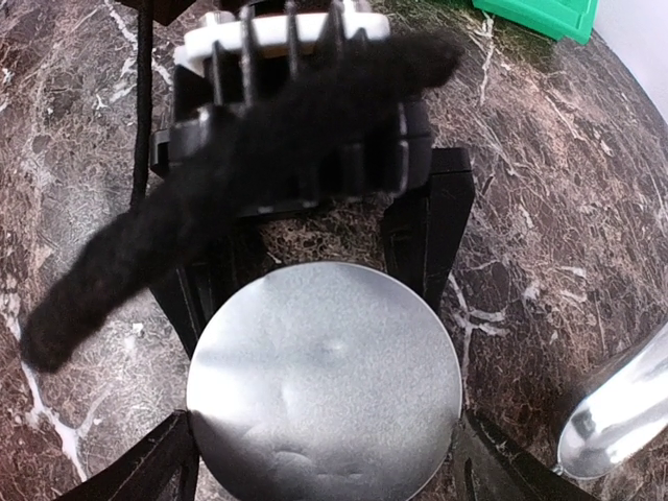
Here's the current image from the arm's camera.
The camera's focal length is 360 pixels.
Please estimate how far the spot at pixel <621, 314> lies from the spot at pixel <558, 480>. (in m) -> 0.202 m.
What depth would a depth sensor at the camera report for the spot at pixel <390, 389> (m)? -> 0.095 m.
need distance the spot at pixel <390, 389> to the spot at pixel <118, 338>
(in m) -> 0.136 m.
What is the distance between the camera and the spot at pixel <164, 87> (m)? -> 0.203 m.
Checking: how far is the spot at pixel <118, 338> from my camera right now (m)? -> 0.155 m.
